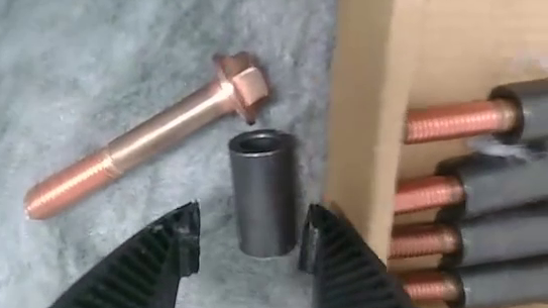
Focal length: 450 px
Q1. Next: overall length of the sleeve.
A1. Approximately 3.6 cm.

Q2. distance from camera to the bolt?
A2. Approximately 12.1 cm.

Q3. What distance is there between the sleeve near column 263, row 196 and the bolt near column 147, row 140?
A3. Approximately 3.5 cm.

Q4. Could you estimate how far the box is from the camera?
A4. Approximately 10.1 cm.

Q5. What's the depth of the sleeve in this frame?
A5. Approximately 12.4 cm.

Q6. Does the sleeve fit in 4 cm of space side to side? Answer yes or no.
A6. Yes.

